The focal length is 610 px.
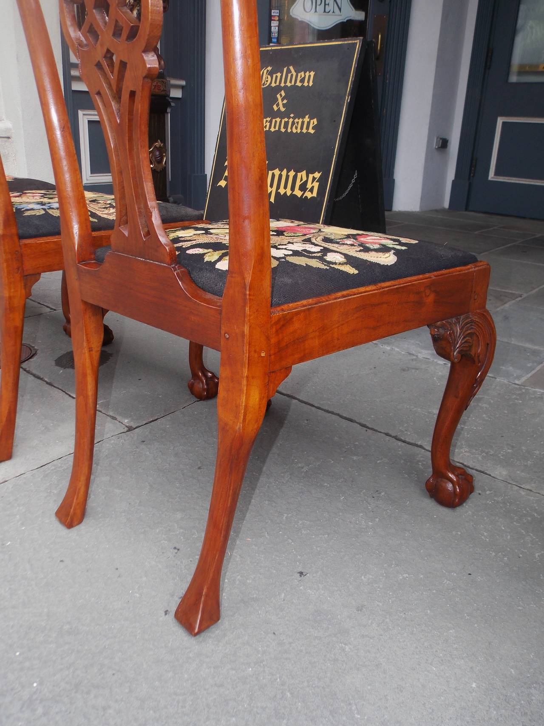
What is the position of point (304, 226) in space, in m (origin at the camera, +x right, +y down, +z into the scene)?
(0.06, -0.26, 1.18)

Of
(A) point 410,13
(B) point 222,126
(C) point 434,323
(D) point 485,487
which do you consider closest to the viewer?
(C) point 434,323

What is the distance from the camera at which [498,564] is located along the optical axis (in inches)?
41.9

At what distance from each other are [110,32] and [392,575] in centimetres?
92

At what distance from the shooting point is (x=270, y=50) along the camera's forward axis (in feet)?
7.34

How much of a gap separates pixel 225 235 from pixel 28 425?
787 mm

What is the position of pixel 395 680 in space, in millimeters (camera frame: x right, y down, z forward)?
(169, 434, 830)

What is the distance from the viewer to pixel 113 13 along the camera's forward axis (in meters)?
0.78

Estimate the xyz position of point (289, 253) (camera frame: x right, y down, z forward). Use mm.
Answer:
(27, -168, 933)

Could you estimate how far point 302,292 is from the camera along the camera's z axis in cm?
83

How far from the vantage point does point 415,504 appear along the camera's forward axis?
1.23 metres

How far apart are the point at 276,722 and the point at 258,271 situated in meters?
0.56

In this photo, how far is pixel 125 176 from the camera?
0.86 meters

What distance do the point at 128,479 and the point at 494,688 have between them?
0.78m

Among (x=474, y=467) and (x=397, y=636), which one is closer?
(x=397, y=636)

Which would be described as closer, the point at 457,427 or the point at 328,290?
the point at 328,290

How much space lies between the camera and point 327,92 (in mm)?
2064

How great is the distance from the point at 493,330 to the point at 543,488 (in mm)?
396

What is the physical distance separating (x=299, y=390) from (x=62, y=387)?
0.67m

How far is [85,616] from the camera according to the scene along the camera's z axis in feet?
3.00

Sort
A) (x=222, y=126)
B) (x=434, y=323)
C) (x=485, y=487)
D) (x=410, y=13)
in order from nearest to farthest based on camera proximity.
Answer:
(x=434, y=323) < (x=485, y=487) < (x=222, y=126) < (x=410, y=13)

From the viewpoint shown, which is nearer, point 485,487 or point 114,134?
point 114,134

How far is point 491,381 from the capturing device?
1.88 m
